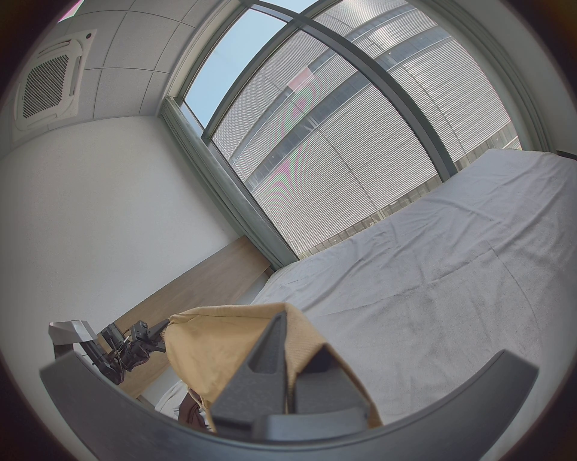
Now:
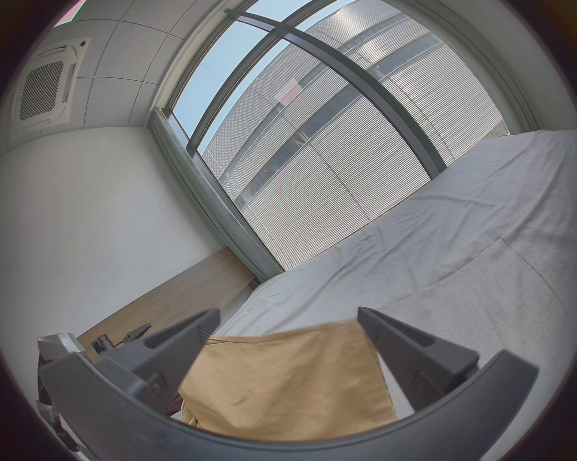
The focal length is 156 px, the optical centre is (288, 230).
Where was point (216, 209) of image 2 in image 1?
[235, 199]
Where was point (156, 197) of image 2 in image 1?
[173, 187]
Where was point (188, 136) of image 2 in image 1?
[203, 125]
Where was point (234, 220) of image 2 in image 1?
[252, 210]
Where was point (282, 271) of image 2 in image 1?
[297, 258]
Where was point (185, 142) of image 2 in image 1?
[200, 131]
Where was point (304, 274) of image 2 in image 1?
[322, 263]
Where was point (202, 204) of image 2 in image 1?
[220, 194]
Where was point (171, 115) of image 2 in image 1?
[183, 104]
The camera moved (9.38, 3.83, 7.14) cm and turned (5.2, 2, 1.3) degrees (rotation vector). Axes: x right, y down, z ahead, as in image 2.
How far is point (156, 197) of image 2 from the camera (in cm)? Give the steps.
In image 1: (173, 187)
Lens distortion: too large to triangulate
Depth by eye ≈ 116.7 cm
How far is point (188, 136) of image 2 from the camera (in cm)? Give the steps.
In image 1: (203, 125)
Lens distortion: too large to triangulate
Depth by eye ≈ 147.9 cm
